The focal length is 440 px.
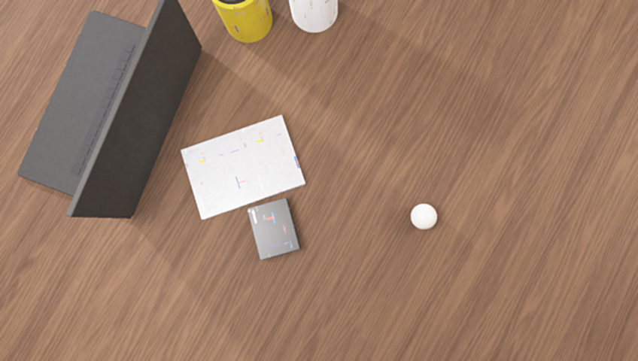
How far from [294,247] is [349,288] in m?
0.12

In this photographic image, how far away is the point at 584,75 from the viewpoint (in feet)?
2.58

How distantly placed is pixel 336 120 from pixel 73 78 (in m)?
0.50

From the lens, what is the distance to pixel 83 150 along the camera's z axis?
31.40 inches

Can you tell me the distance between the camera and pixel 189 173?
0.78m

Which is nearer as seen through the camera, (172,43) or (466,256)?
(172,43)

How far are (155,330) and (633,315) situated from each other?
31.91 inches

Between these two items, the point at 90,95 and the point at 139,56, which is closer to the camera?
the point at 139,56

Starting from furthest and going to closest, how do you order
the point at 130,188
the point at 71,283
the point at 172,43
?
the point at 71,283, the point at 130,188, the point at 172,43

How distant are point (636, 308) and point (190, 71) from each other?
2.868 ft

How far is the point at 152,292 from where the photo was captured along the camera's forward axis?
771 millimetres

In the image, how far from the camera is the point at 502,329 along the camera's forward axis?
735 mm

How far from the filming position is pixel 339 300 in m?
0.75

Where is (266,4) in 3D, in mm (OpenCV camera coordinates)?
(-91, -305, 760)

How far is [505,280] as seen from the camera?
2.446 feet

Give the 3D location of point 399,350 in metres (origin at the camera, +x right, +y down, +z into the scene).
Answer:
(0.135, 0.287, 0.738)

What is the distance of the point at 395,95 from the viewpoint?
79.8cm
